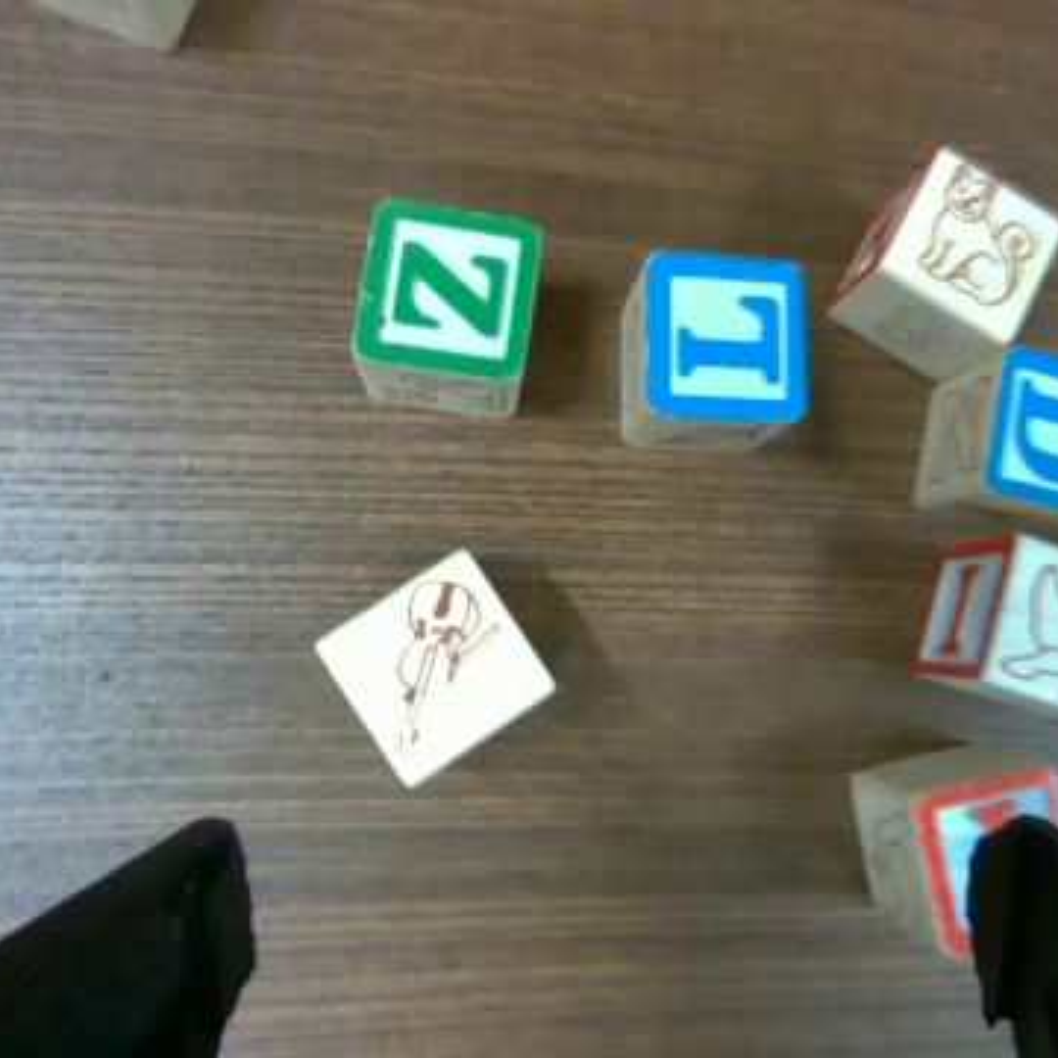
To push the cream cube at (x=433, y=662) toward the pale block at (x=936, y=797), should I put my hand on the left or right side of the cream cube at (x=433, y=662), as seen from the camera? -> Left.
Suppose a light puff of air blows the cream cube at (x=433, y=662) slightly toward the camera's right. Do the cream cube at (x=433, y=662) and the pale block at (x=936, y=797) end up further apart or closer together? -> Closer together.
